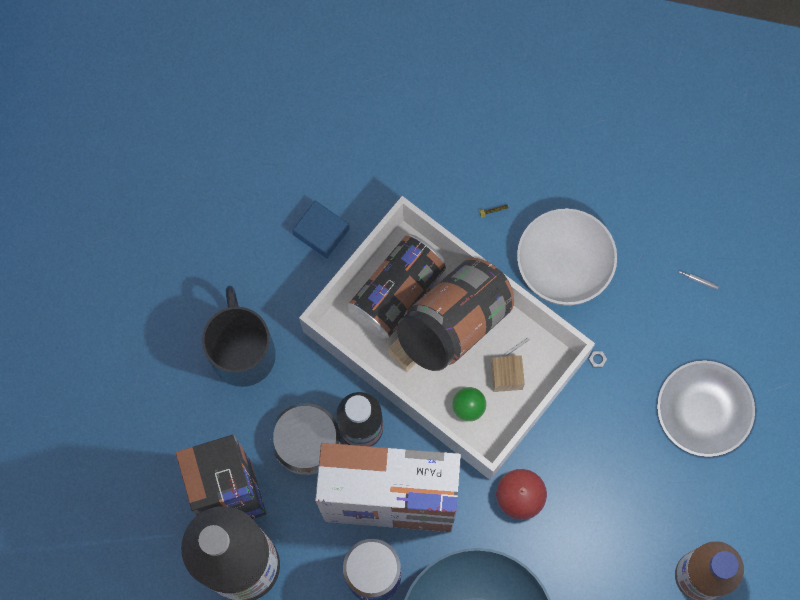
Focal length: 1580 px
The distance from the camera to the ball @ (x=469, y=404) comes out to 1.93 metres.
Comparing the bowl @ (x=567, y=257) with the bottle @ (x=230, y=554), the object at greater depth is the bowl.
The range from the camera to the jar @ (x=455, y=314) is 1.86 metres.
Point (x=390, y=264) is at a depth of 1.96 metres.
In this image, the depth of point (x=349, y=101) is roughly 2.08 metres.
